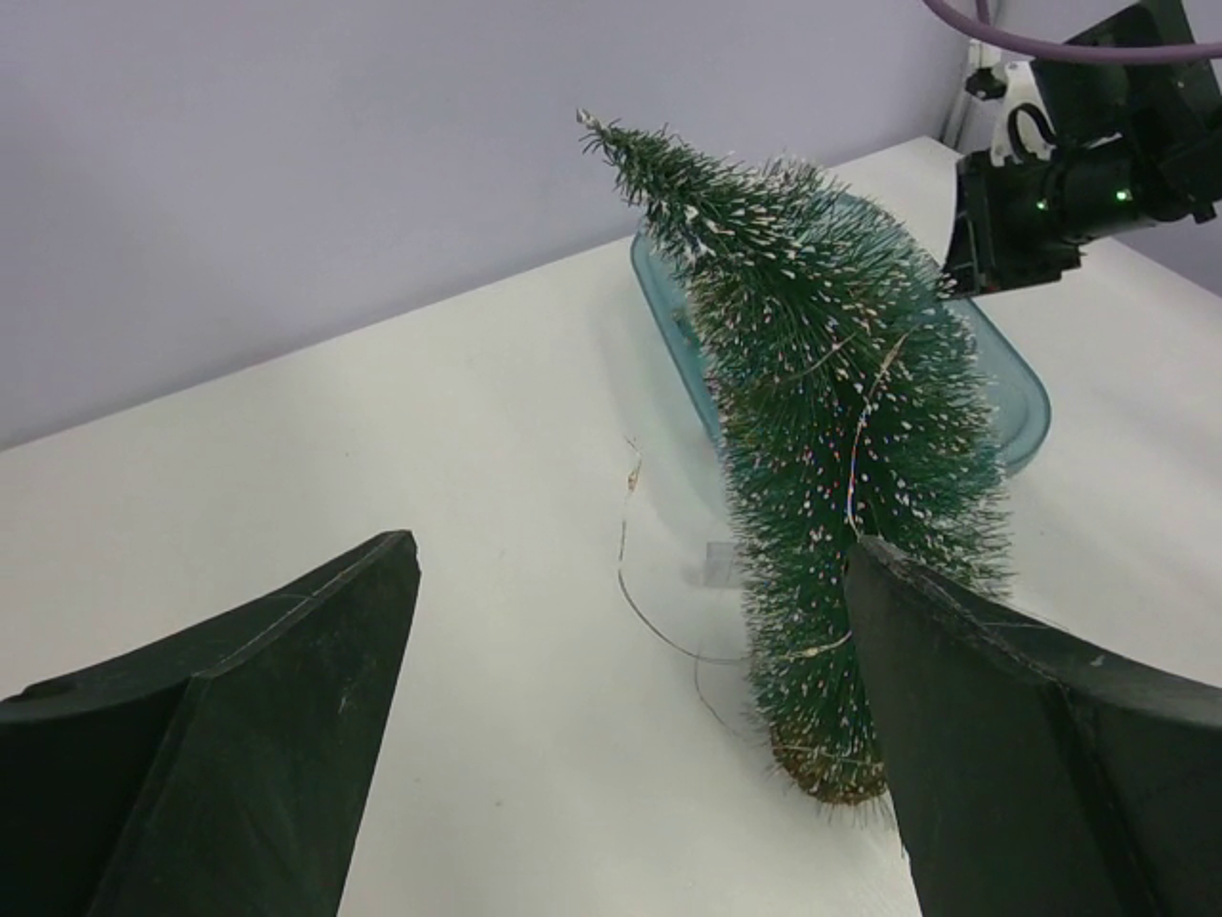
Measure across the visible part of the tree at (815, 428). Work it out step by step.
True size ≈ 8.8 cm
Edge pixels: (723, 457), (980, 378)
Size in pixels = √((980 − 723)² + (457 − 378)²) = 269 px
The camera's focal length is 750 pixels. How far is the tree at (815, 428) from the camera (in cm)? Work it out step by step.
Depth = focal length × true size ÷ size in pixels = 750 × 8.8 ÷ 269 = 24.5 cm
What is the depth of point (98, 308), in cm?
61.5
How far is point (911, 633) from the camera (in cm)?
11.2
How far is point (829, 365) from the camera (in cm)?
22.1
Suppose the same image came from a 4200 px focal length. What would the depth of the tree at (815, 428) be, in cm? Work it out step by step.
Depth = focal length × true size ÷ size in pixels = 4200 × 8.8 ÷ 269 = 137.4 cm
